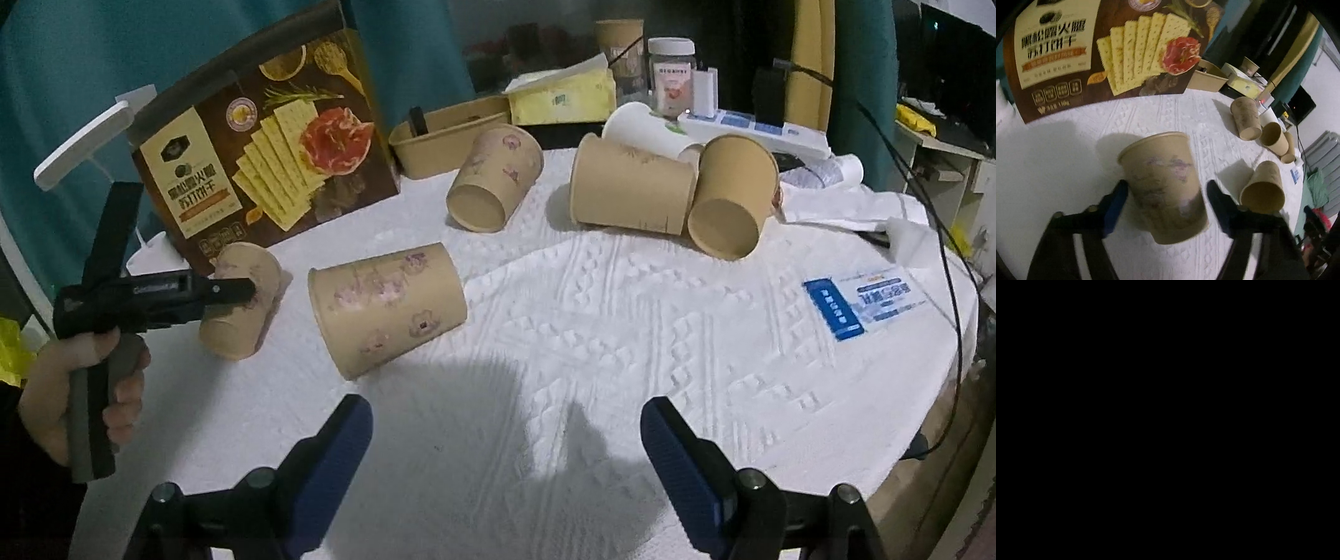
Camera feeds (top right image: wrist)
Operator: between the spot at pixel (1229, 159) and the cup @ (1162, 163) which is further from camera
Robot: spot at pixel (1229, 159)
Operator: closest to cam between the spot at pixel (1103, 81) and the spot at pixel (1178, 212)?
Robot: spot at pixel (1178, 212)
Operator: please estimate depth for the spot at pixel (1141, 52)
(in mm)
Robot: 153
Operator: Give me the depth of the spot at pixel (1165, 245). (in mm)
Robot: 114
Operator: What is the distance between the camera and the spot at pixel (1075, 212) in mm?
Robot: 101
